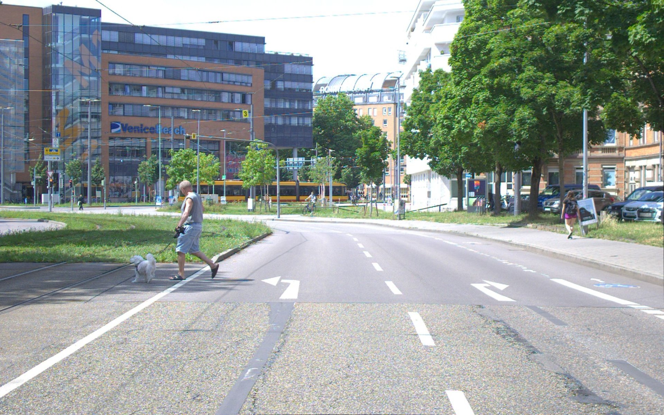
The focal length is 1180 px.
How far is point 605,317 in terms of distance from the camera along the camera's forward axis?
1503 centimetres

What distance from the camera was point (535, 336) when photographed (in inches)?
508

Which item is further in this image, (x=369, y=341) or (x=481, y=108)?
(x=481, y=108)

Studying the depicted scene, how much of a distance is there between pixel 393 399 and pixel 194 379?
6.09ft

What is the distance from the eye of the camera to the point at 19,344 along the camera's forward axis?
11.7 m

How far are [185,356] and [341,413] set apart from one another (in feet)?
9.94

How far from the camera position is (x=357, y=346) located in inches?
467

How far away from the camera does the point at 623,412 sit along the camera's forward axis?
28.1 ft

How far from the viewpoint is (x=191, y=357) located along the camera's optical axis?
1102cm

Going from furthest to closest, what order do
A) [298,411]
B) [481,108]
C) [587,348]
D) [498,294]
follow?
[481,108]
[498,294]
[587,348]
[298,411]

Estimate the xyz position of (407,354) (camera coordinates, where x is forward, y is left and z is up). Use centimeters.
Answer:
(1136, -74, -145)

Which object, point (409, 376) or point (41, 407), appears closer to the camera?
point (41, 407)

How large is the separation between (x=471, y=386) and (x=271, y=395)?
172 centimetres

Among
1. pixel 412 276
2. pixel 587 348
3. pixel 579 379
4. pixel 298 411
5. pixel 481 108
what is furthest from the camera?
pixel 481 108

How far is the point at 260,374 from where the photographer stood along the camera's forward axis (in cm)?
1023

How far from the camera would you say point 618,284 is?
840 inches

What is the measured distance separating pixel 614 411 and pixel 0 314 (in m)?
8.54

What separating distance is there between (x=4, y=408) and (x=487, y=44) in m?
44.6

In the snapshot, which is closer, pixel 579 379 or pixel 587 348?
pixel 579 379

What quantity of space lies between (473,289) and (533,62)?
100 feet

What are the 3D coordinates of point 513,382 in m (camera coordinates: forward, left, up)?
(9.82, -1.52, -1.48)

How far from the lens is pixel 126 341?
12.2m

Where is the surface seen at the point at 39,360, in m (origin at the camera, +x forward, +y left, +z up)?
(10.78, 2.64, -1.42)
